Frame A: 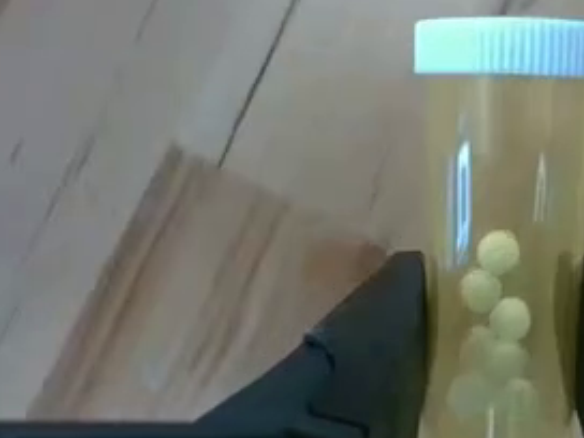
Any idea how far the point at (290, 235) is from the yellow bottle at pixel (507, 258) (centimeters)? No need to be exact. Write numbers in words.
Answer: Four centimetres
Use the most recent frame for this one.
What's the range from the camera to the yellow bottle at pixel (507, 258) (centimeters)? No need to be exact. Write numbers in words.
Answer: Nine centimetres
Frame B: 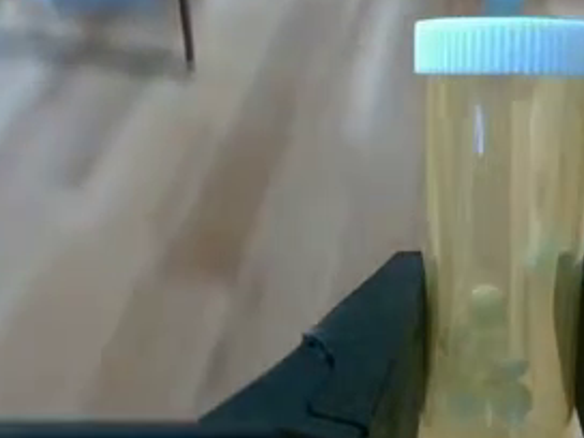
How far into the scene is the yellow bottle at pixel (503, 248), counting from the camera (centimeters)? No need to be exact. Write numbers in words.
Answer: Nine centimetres
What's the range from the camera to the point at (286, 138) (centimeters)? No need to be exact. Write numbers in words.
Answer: Forty-one centimetres
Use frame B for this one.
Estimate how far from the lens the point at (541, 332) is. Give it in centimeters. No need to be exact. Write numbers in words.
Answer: Nine centimetres
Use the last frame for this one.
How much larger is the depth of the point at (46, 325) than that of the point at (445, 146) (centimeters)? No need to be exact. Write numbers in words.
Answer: Twenty-four centimetres
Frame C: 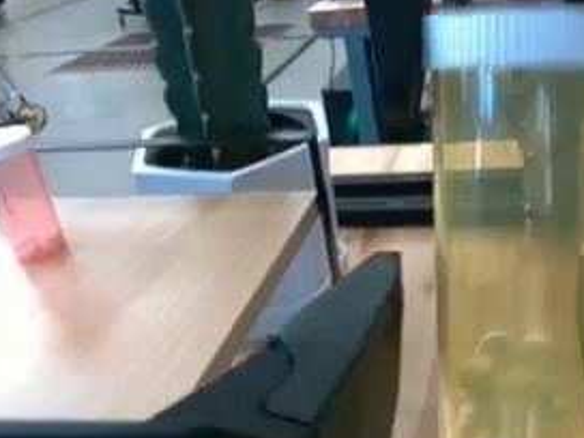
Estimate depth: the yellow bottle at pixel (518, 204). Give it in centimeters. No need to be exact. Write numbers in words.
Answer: Nine centimetres
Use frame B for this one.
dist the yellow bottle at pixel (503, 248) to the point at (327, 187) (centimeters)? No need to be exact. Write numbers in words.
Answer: Twenty-nine centimetres
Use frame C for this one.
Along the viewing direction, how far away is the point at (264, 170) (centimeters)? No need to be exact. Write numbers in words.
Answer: Forty-four centimetres
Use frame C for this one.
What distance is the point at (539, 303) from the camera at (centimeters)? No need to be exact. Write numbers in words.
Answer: Nine centimetres
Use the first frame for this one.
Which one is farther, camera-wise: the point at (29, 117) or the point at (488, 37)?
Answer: The point at (29, 117)
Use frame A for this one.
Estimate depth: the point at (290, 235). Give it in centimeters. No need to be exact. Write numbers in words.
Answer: Twelve centimetres
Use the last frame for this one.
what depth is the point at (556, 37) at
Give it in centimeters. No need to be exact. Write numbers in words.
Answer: Eight centimetres
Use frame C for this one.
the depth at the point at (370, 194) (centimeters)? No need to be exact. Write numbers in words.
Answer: Sixty-six centimetres
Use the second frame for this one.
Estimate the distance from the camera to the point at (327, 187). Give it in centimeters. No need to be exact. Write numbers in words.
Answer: Thirty-eight centimetres
